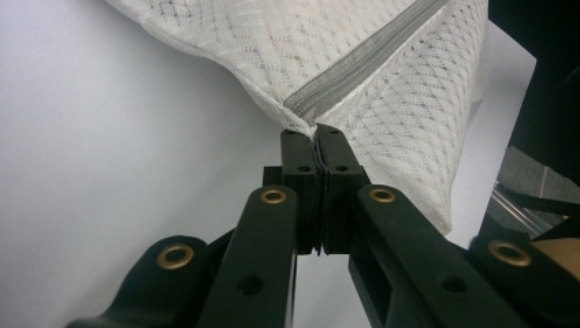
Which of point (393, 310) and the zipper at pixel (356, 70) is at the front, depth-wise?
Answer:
Point (393, 310)
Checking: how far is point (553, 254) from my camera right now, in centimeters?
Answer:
26.6 centimeters
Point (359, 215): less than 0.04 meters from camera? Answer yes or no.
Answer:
No
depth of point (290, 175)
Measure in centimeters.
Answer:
8.7 centimeters
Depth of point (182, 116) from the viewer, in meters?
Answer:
0.181 meters
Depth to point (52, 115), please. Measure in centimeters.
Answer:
15.7 centimeters
